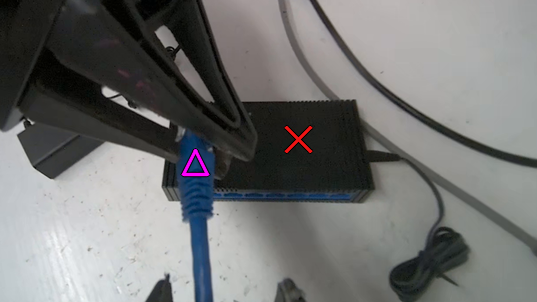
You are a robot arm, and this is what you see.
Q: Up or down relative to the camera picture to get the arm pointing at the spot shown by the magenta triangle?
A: up
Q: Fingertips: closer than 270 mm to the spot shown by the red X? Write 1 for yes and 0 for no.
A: 1
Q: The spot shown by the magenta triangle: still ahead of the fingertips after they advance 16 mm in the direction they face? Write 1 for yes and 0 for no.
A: 1
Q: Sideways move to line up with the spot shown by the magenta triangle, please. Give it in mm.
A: left by 9 mm
